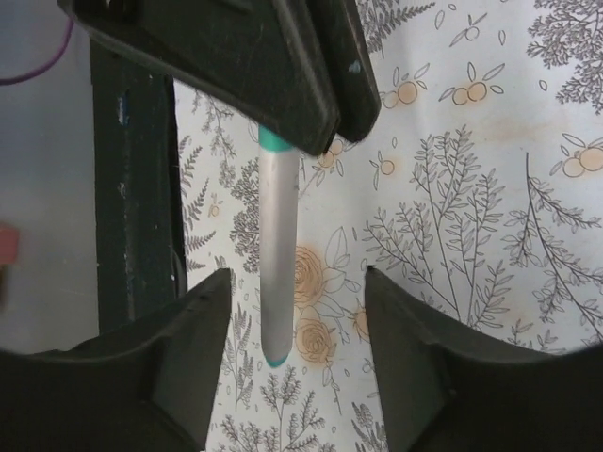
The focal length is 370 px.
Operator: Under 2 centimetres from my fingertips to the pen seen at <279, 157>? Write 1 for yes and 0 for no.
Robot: 0
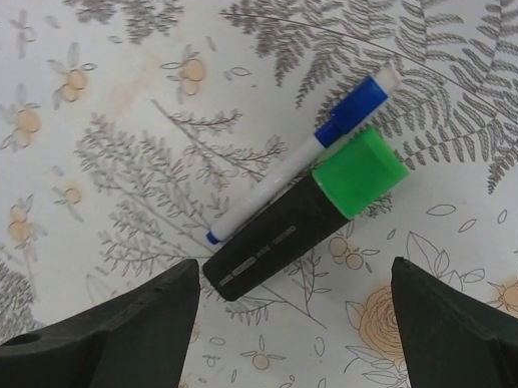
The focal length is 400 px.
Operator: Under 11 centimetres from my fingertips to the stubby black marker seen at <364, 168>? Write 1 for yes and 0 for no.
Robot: 1
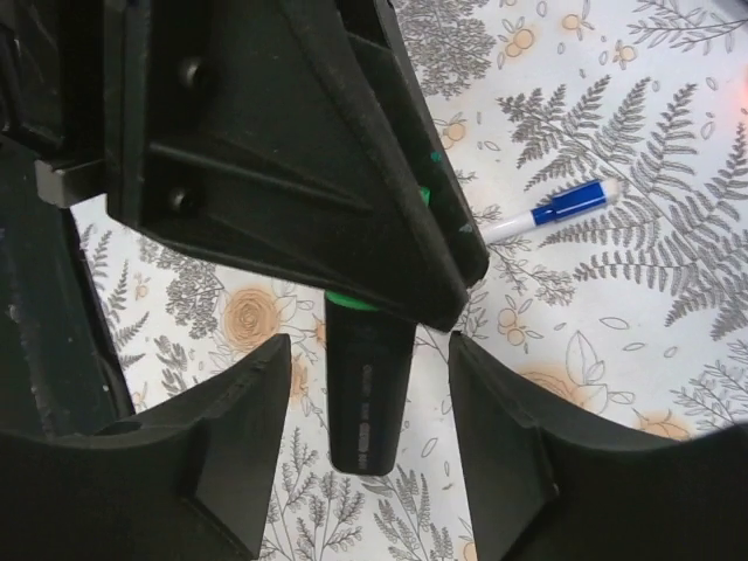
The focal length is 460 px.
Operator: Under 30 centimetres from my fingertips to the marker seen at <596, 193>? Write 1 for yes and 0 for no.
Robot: 1
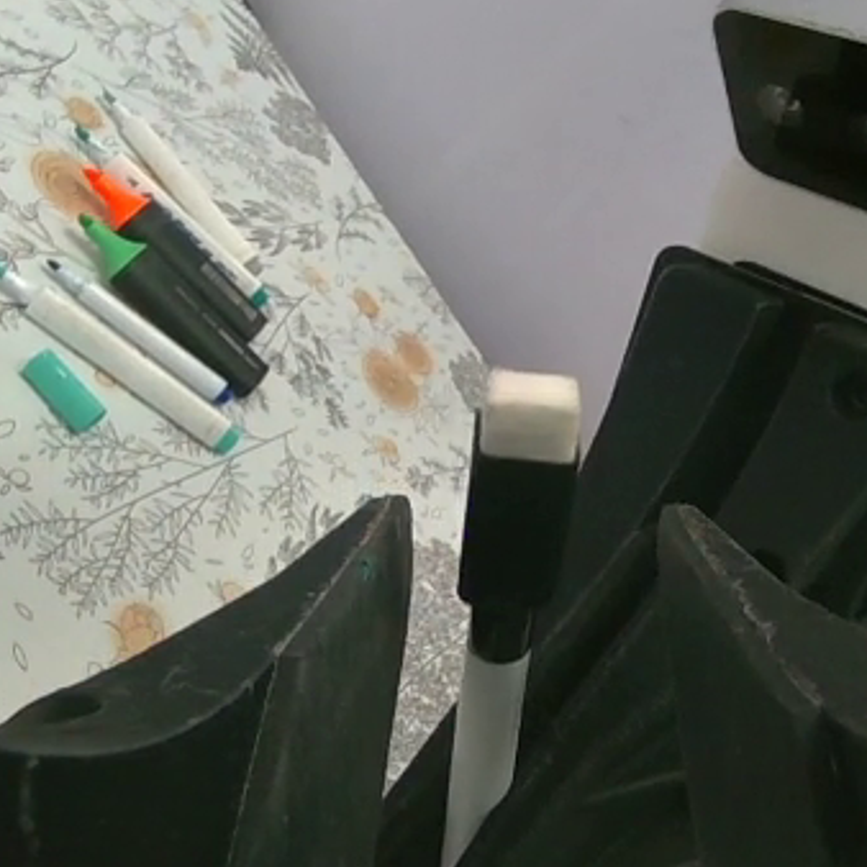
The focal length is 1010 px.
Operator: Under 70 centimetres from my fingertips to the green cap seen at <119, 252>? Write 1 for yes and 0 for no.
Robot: 1
